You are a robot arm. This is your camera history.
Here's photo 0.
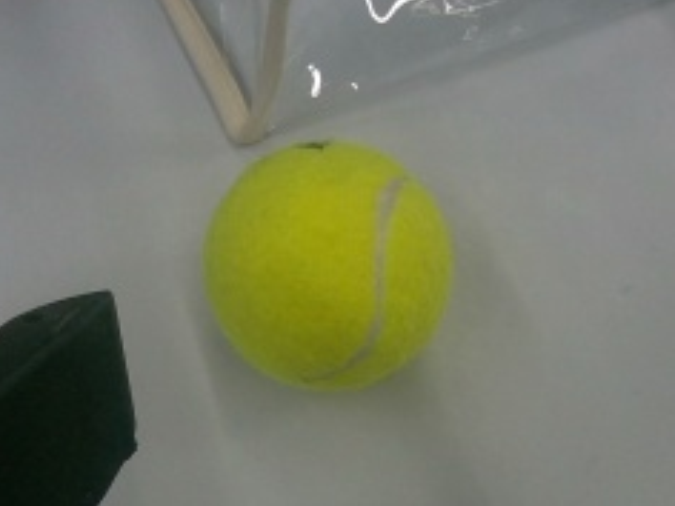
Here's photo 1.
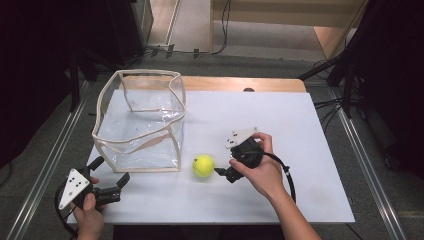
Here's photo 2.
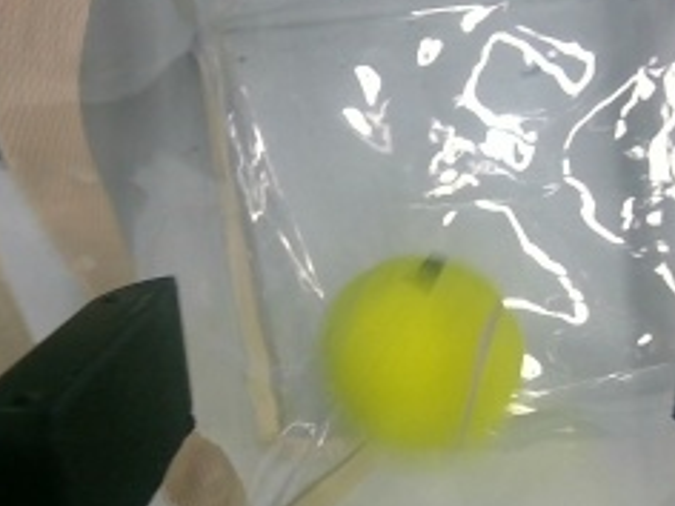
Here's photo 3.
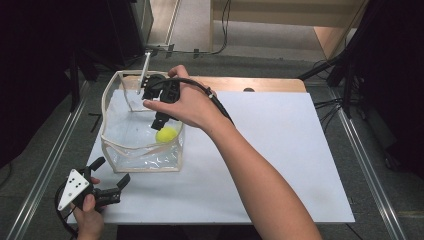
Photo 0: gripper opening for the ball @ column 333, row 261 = 2.5 inches
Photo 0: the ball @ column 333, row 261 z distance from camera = 5.5 inches
